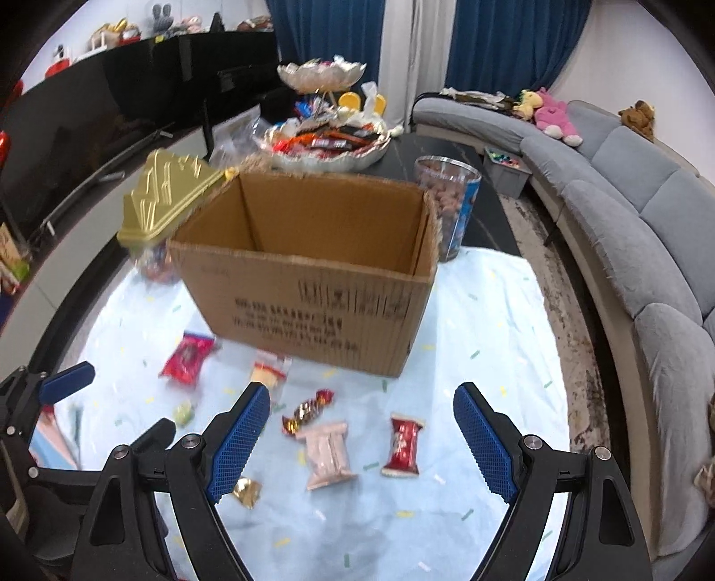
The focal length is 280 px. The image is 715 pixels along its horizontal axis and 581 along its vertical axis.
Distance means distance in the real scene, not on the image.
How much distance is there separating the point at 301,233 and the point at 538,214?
1586 millimetres

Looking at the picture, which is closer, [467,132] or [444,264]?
[444,264]

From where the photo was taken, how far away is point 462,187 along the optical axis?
0.321 metres

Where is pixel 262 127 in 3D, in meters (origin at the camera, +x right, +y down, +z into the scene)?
(-0.252, -0.458, 0.559)

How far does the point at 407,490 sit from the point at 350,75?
0.695m

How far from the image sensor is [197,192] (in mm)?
361

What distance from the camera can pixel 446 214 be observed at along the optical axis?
35.7cm

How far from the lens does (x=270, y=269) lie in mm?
194

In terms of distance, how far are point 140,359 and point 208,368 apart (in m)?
0.120

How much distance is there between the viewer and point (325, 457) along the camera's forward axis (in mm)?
216

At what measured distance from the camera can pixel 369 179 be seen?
0.274m

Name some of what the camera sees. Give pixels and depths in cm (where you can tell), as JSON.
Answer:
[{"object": "tiered snack dish", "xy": [322, 143], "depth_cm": 45.0}, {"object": "grey sofa", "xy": [625, 214]}, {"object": "pink packet", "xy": [328, 452], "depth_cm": 21.9}, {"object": "open cardboard box", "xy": [313, 286], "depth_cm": 19.9}, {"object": "red packet", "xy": [187, 355], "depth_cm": 27.3}, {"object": "dark red bar", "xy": [403, 444], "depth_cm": 23.3}]

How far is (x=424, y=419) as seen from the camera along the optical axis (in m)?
0.266

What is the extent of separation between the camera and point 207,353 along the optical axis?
0.297 meters

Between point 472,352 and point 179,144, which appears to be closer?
point 472,352

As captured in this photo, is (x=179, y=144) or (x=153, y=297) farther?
(x=179, y=144)

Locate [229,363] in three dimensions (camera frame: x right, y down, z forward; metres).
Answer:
(-0.157, 0.065, 0.296)

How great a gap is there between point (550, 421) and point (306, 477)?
0.923 feet
